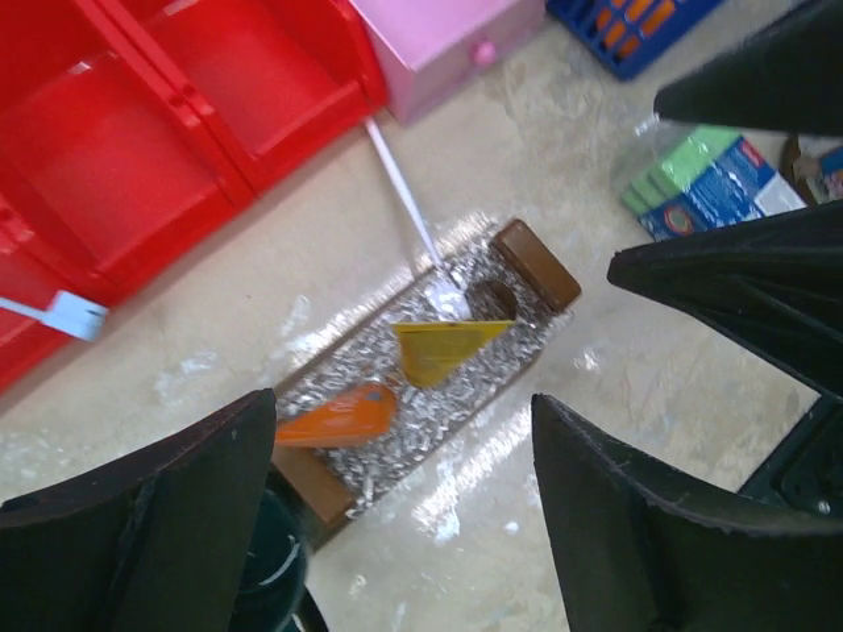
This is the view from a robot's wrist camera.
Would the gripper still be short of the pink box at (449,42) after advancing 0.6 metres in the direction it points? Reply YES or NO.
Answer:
NO
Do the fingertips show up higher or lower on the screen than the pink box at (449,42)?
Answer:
lower
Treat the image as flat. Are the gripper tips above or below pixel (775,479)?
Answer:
above
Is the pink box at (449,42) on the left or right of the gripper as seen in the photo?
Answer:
right
